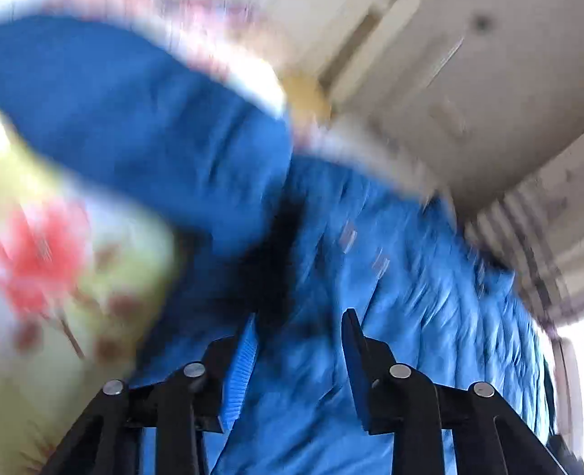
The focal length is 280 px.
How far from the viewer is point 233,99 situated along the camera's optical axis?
0.609 ft

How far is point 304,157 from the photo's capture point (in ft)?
0.777

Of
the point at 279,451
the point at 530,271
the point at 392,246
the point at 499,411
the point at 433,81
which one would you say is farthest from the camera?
the point at 433,81

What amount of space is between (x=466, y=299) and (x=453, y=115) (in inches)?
32.26

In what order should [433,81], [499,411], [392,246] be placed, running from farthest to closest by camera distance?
[433,81] → [392,246] → [499,411]

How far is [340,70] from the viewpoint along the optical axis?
2.673 feet

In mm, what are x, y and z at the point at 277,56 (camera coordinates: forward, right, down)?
(715, -48, -540)

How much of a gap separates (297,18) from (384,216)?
0.866m

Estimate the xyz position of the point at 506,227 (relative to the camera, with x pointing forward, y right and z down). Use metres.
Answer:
(0.658, 0.637, -0.038)

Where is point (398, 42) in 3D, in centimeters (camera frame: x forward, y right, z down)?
(70.1, 33.3, -63.6)

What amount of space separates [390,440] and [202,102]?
0.248m

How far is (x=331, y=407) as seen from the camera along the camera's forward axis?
0.415ft

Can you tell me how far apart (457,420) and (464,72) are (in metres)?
1.008

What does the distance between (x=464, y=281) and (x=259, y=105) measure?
0.267m

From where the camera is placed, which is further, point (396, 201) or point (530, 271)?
point (530, 271)

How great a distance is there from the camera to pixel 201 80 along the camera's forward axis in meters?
0.186

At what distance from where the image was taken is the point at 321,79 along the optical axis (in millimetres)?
856

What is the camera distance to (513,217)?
0.641 meters

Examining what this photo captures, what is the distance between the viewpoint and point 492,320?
250mm

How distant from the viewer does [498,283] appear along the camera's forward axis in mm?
297

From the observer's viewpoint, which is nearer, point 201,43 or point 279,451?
point 279,451

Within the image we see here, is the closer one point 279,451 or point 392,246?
point 279,451
